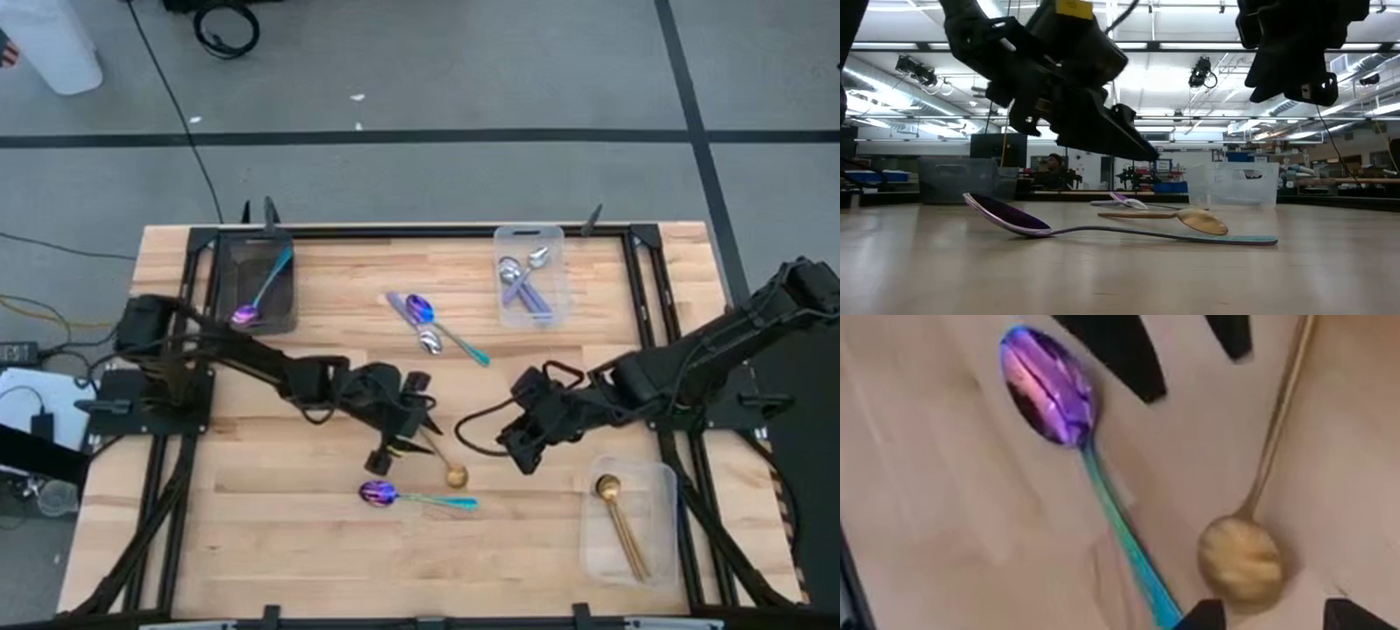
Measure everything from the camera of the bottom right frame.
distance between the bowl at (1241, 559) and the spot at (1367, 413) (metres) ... 0.08
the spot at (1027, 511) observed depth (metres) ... 0.34
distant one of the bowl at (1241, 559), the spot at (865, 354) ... spot at (865, 354)
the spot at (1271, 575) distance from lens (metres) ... 0.24
